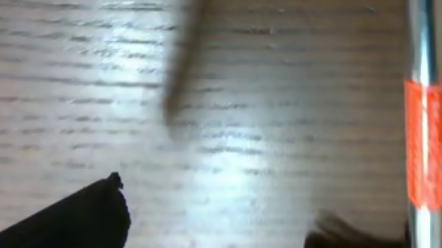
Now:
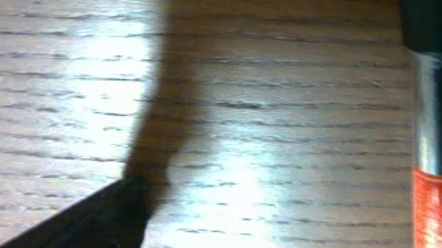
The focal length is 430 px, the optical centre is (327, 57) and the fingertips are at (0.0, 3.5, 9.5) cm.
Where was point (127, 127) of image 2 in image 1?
[151, 52]
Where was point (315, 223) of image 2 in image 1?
[318, 143]
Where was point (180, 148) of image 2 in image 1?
[198, 72]
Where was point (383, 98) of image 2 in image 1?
[379, 21]
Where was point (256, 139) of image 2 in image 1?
[266, 63]
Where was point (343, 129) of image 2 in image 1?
[344, 52]
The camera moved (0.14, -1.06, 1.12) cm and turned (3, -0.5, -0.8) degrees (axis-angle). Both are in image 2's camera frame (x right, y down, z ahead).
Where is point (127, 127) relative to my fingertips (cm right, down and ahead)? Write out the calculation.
In image 1: (151, 52)
Lens distortion: small
Without the rotation = (151, 52) rotated by (-3, 0.5, 0.8) degrees = (155, 72)
Parallax in y = 72 - 127 = -55 px
Pixels from centre = 72 - 57 = 15 px
Depth = (focal length * move down - pixels from centre * move ahead) / parallax = (430 * (-1.06) - 15 * 1.12) / (-55) = (-455.8 - 16.8) / (-55) = -472.6 / (-55) = 8.6 cm
Right of the camera = (x - centre x) * depth / focal length = (127 - 327) * 8.6 / 430 = -4.0 cm
Down from the camera = (y - centre y) * depth / focal length = (127 - 57) * 8.6 / 430 = 1.4 cm
From the fingertips = (right, down, depth) - fingertips = (-4.0, 1.4, 8.6) - (0.0, 3.5, 9.5) = (-4.0, -2.1, -0.9) cm
Is that point where the fingertips would close? no
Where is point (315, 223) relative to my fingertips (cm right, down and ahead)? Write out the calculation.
In image 1: (318, 143)
Lens distortion: small
Without the rotation = (318, 143) rotated by (-3, 0.5, 0.8) degrees = (320, 167)
Parallax in y = 167 - 223 = -56 px
Pixels from centre = 167 - 57 = 110 px
Depth = (focal length * move down - pixels from centre * move ahead) / parallax = (430 * (-1.06) - 110 * 1.12) / (-56) = (-455.8 - 123.2) / (-56) = -579 / (-56) = 10.3 cm
Right of the camera = (x - centre x) * depth / focal length = (315 - 327) * 10.3 / 430 = -0.3 cm
Down from the camera = (y - centre y) * depth / focal length = (223 - 57) * 10.3 / 430 = 4.0 cm
From the fingertips = (right, down, depth) - fingertips = (-0.3, 4.0, 10.3) - (0.0, 3.5, 9.5) = (-0.3, 0.5, 0.8) cm
Is that point where the fingertips would close? maybe
